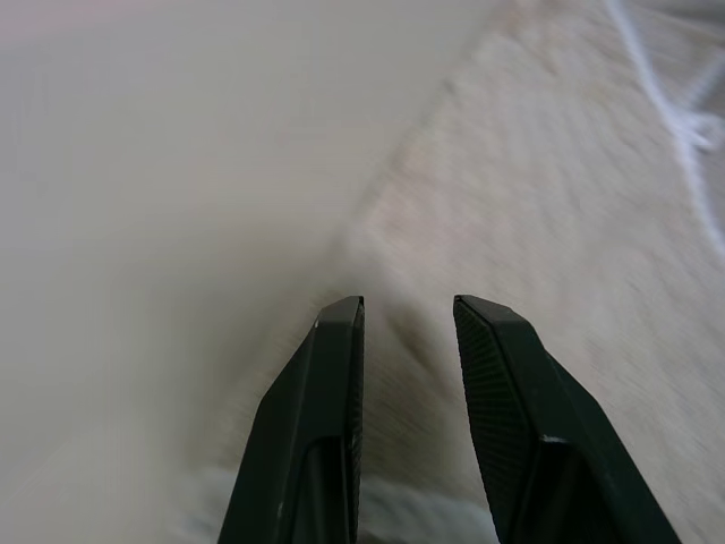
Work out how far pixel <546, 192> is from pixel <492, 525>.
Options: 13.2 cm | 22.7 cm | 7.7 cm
13.2 cm
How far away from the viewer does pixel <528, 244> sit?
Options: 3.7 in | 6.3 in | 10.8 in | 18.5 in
6.3 in
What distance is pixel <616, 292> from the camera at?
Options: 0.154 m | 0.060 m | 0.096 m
0.154 m
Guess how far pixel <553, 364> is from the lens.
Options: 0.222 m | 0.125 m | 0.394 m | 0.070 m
0.070 m
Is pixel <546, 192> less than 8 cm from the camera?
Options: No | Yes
No
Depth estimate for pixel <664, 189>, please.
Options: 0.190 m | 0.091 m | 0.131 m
0.190 m
